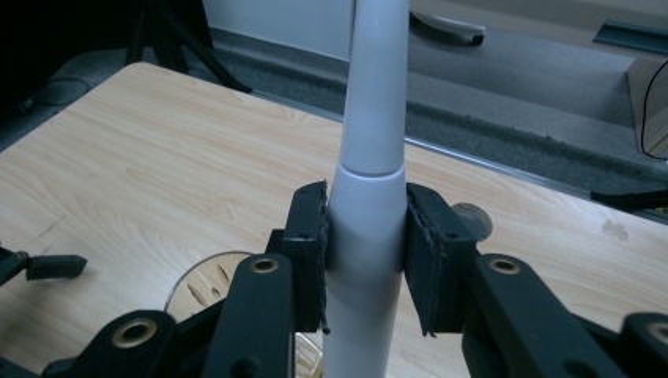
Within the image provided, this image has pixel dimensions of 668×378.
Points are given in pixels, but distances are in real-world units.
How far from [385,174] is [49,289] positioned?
1.239 ft

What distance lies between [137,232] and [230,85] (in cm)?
120.6

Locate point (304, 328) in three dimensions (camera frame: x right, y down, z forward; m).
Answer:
(-0.007, 0.032, 0.079)

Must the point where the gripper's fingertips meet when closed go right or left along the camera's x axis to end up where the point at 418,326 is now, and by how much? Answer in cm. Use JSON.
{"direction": "right", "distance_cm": 6.6}

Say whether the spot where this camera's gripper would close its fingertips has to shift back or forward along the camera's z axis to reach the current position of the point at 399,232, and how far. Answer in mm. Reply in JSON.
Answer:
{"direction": "back", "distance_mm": 22}

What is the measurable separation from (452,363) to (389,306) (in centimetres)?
22.8

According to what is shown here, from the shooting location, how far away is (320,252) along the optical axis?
7.9cm

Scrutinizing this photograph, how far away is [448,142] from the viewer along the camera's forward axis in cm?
128.3

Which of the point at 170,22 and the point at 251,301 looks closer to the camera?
the point at 251,301

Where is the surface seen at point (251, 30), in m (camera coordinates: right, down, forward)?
(-0.372, -0.716, 1.547)

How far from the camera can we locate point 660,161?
1239 mm

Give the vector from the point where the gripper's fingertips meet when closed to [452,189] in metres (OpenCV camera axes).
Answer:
(0.129, -0.005, 0.282)

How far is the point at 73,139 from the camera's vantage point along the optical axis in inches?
17.10

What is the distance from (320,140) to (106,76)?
148.0 cm

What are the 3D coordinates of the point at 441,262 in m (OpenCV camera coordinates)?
(0.023, 0.016, 0.074)

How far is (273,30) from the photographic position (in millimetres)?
1503

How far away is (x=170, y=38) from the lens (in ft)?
4.453

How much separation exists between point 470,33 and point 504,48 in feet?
0.642

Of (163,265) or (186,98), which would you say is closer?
(163,265)

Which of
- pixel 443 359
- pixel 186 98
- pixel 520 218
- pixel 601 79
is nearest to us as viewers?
pixel 443 359

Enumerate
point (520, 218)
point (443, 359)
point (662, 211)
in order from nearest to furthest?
point (443, 359) → point (520, 218) → point (662, 211)

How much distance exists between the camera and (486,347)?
67 mm

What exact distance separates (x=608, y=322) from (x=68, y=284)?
50.0 cm

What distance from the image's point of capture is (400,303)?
315 millimetres

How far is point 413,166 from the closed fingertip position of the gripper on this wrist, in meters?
0.317

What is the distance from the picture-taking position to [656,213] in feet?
3.528
